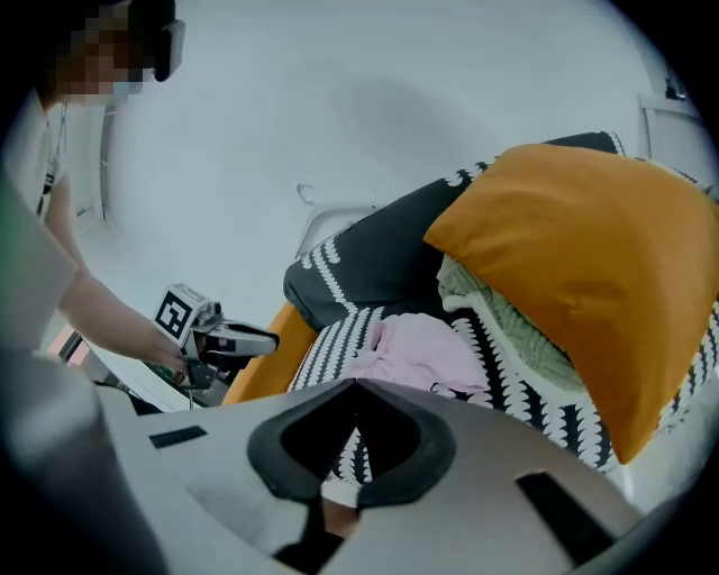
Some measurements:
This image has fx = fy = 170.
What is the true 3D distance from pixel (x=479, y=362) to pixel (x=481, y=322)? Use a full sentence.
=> The Euclidean distance from pixel (x=479, y=362) to pixel (x=481, y=322) measures 0.100 metres.
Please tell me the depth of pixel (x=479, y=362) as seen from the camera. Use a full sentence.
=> The z-distance from the camera to pixel (x=479, y=362) is 0.281 metres.
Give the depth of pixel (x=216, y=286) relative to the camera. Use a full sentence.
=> Pixel (x=216, y=286) sits 0.970 metres from the camera.
